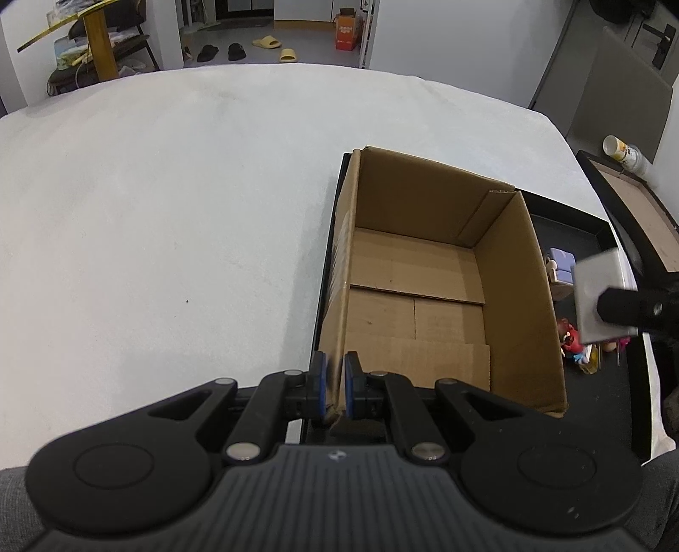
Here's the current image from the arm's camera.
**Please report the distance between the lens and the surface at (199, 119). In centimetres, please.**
42.4cm

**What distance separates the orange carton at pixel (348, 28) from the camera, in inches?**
61.0in

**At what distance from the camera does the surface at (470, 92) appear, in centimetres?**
55.4cm

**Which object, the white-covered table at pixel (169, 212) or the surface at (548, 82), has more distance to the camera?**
the surface at (548, 82)

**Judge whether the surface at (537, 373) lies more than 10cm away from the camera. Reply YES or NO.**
YES

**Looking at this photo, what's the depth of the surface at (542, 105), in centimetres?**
117.9cm

